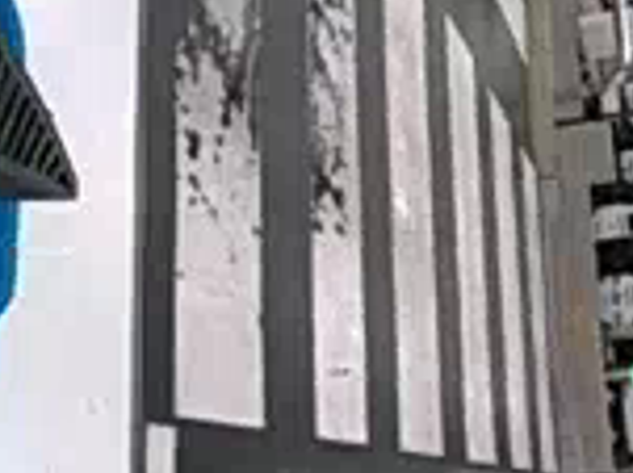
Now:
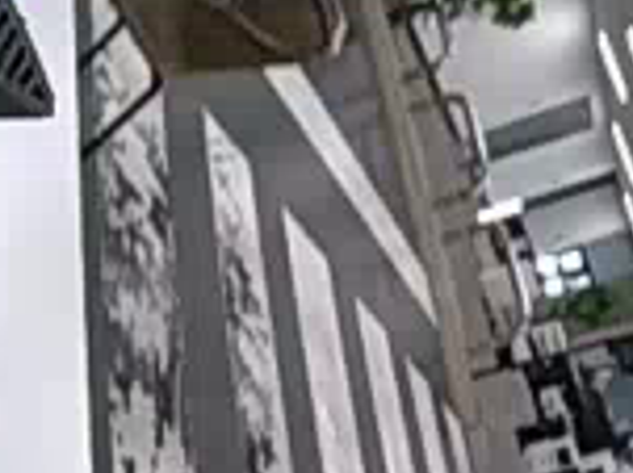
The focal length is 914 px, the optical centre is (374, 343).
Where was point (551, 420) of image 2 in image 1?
[628, 183]
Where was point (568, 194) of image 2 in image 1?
out of view
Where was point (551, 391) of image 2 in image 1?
out of view
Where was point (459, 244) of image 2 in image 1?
out of view
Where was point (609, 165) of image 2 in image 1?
out of view
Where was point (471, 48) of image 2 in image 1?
out of view
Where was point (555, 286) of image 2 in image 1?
out of view
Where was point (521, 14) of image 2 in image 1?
out of view
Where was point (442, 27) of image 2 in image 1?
out of view
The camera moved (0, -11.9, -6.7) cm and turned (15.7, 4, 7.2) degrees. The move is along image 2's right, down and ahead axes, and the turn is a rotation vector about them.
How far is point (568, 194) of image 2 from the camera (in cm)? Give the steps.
Same point in image 1: out of view, so can't triangulate
Depth ≈ 909.7 cm
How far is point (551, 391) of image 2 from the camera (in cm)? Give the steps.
Same point in image 1: out of view, so can't triangulate
Depth ≈ 969.3 cm
